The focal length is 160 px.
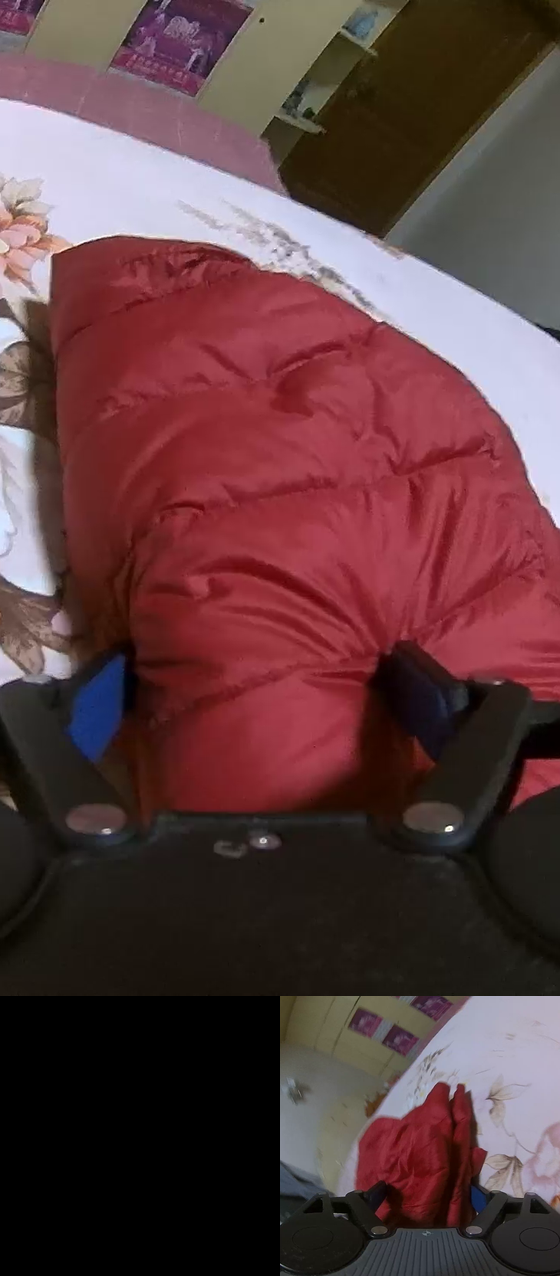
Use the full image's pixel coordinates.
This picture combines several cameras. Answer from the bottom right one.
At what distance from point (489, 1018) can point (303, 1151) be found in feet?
5.677

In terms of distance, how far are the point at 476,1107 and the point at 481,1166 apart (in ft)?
0.296

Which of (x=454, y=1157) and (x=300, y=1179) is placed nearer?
(x=454, y=1157)

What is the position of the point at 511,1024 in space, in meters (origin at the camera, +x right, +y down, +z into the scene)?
(0.158, -0.200, 0.200)

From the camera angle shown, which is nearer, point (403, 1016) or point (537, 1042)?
point (537, 1042)

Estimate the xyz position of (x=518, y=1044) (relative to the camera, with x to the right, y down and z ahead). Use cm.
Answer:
(14.2, -13.8, 17.7)

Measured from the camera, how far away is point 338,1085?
6.297 ft

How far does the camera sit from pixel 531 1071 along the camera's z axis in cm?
14.9

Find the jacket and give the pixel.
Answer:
(418, 1151)

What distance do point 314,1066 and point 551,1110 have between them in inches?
99.89

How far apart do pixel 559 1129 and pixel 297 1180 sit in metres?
1.589

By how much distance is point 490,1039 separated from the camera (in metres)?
0.240

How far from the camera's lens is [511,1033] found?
197mm

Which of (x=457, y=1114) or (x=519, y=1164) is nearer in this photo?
(x=519, y=1164)

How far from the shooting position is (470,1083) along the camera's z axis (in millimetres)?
249

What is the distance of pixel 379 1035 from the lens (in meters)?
1.910

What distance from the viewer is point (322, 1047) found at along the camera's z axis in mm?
1890

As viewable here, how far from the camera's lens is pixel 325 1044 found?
73.64 inches
